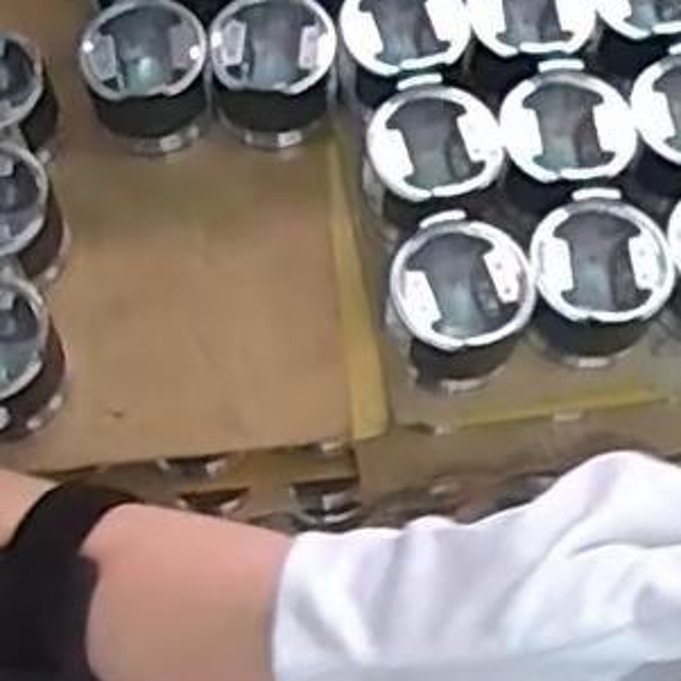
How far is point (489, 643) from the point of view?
28.0cm

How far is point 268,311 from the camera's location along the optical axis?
101.6cm

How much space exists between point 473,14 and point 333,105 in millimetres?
129

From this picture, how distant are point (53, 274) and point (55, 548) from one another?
689 mm

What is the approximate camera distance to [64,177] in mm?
1047

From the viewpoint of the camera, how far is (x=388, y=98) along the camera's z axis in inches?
38.08

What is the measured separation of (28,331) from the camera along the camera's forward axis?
94.4cm

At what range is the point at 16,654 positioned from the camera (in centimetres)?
33.0

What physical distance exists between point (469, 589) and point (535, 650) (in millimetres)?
21

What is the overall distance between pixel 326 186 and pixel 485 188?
135 millimetres

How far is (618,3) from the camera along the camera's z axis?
1036mm

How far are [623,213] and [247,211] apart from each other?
11.66 inches

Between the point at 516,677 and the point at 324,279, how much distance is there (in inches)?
29.34

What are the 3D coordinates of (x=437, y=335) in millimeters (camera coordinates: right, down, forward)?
(67, -4, 900)

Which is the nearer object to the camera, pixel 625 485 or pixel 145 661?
pixel 625 485

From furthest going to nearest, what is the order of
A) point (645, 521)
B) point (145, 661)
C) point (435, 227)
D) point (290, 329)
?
point (290, 329) > point (435, 227) > point (145, 661) > point (645, 521)

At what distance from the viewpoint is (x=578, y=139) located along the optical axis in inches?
39.43

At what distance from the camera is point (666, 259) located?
941 mm

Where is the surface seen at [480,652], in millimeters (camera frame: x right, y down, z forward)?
(30, 66, 280)

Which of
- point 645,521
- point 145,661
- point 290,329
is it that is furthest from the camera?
point 290,329

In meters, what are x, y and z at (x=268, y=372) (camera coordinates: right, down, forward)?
(-0.056, 0.024, 1.006)

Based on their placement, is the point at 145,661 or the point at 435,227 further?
the point at 435,227

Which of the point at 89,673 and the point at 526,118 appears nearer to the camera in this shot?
the point at 89,673
